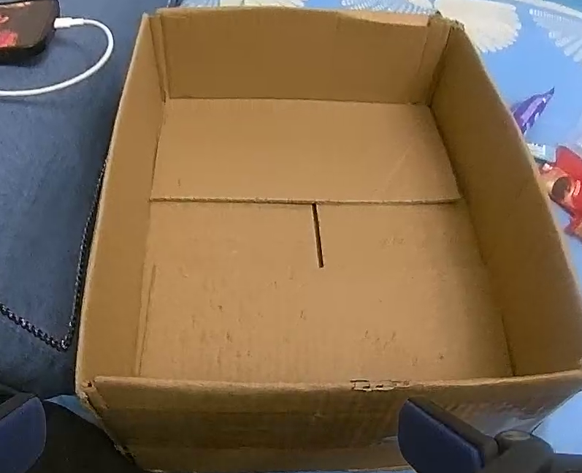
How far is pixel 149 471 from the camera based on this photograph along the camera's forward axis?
342mm

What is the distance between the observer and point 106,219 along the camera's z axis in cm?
31.0

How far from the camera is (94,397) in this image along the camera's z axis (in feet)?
0.813

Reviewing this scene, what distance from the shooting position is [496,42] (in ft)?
2.227

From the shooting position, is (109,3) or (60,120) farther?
(109,3)

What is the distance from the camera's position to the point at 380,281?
1.349 feet

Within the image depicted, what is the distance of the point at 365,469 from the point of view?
0.349 m

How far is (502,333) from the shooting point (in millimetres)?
386

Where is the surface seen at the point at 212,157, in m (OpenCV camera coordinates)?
(-0.069, -0.071, 0.478)

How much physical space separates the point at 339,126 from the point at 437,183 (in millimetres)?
110

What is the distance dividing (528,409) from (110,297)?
0.262 meters

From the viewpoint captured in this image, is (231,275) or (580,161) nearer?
(231,275)

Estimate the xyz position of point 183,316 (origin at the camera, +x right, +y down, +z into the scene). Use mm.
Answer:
(-77, 57, 381)

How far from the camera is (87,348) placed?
0.257 meters

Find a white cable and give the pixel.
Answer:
(108, 52)

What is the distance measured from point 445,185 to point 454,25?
5.88 inches

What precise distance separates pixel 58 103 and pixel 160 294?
16.2 centimetres

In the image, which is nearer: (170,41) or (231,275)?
(231,275)
